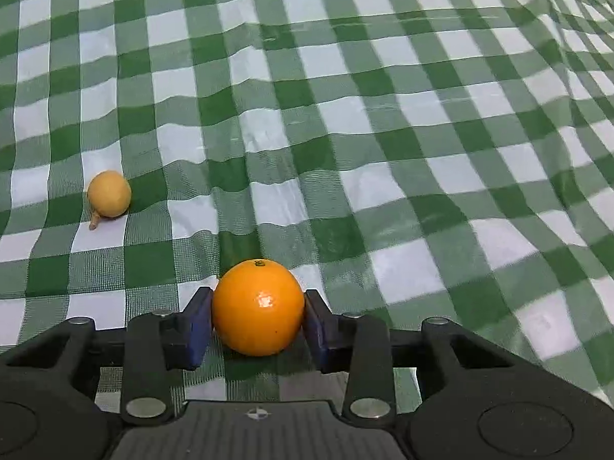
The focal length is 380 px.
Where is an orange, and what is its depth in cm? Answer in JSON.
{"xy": [258, 302], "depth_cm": 12.3}
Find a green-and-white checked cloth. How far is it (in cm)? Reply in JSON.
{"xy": [400, 84], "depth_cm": 25.8}
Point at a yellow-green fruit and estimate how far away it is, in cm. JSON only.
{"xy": [109, 192], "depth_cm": 21.1}
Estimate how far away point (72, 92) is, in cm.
26.4
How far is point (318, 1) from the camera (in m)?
0.283
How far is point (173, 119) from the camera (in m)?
0.257
